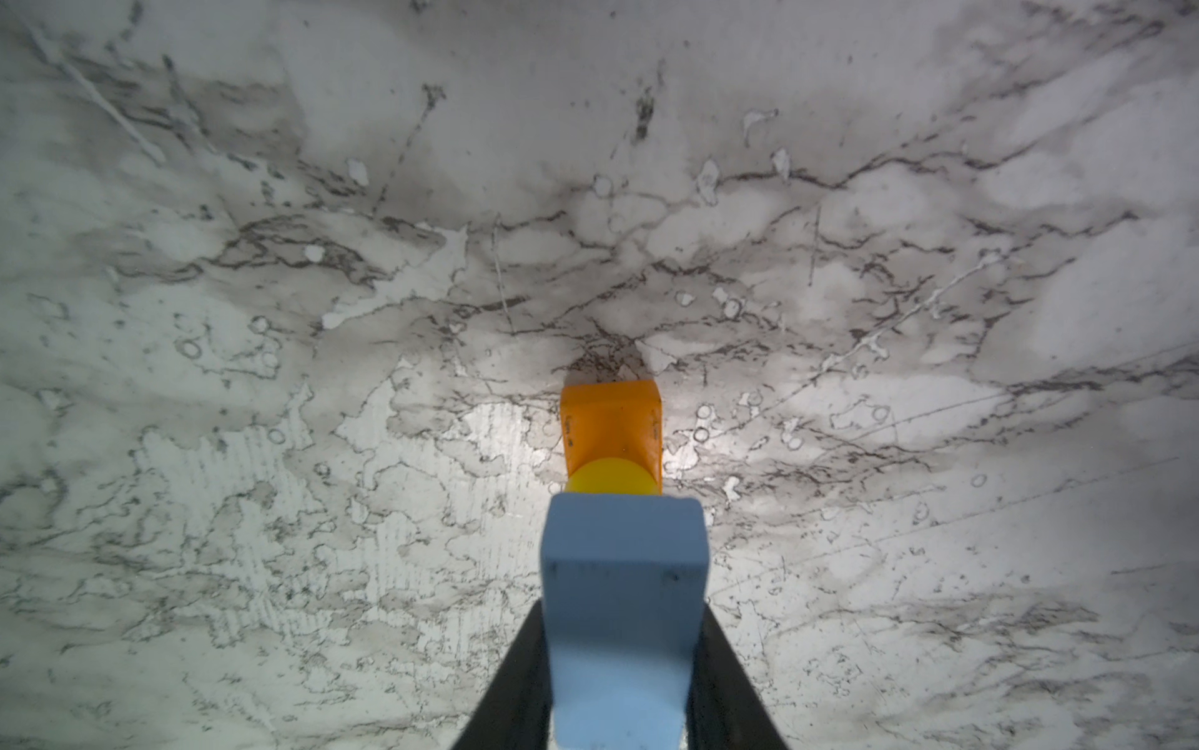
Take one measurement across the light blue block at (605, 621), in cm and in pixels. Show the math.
Real size ≈ 2.8 cm
Edges: (544, 621), (700, 621)
Size in the image = 700 - 544 = 156 px
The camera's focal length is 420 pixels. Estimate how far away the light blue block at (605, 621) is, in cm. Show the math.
Distance = focal length · real size / size in the image = 420 · 2.8 / 156 = 7.5 cm
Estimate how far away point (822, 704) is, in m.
0.21
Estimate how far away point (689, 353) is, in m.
0.13
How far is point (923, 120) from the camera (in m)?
0.10
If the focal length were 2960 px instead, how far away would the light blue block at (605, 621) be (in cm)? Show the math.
Distance = focal length · real size / size in the image = 2960 · 2.8 / 156 = 53.1 cm
